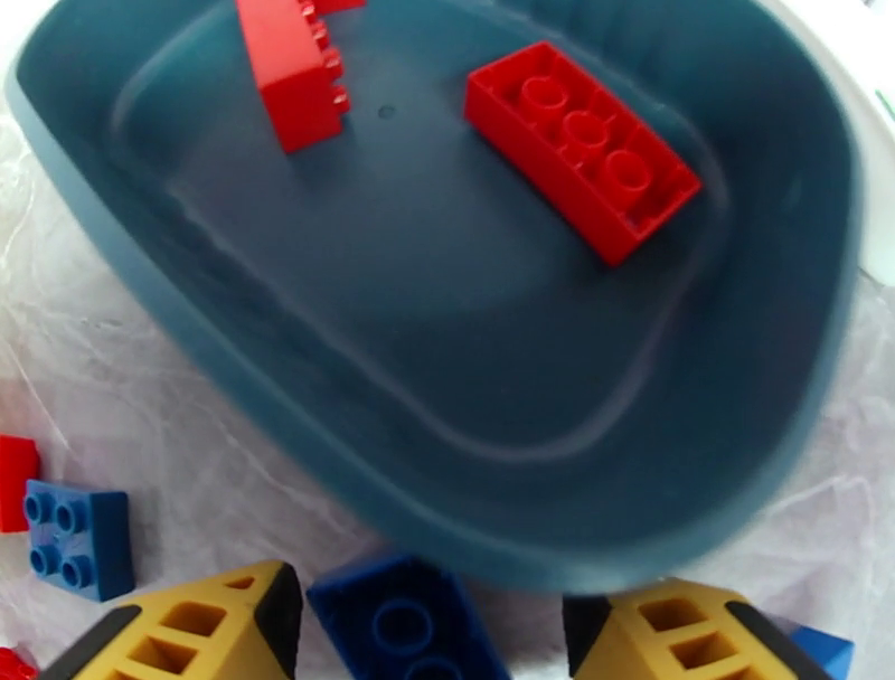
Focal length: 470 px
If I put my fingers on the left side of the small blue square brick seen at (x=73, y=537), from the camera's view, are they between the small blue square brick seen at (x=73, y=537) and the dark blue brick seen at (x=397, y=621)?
no

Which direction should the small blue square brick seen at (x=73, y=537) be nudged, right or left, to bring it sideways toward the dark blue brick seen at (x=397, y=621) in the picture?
right

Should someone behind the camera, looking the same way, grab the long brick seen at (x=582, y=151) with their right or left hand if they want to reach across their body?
left

